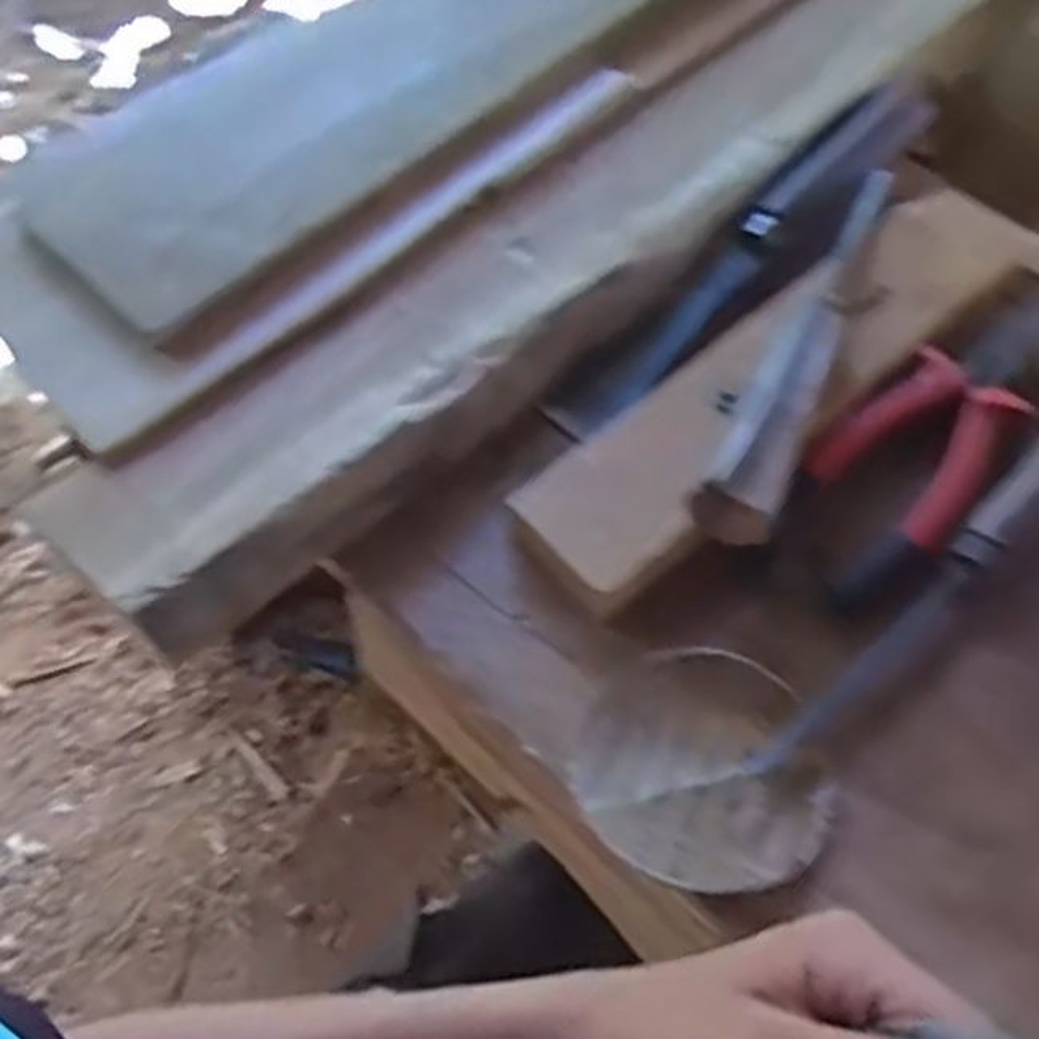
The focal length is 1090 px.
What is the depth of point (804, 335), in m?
0.443
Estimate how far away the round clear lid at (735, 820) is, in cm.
39.9
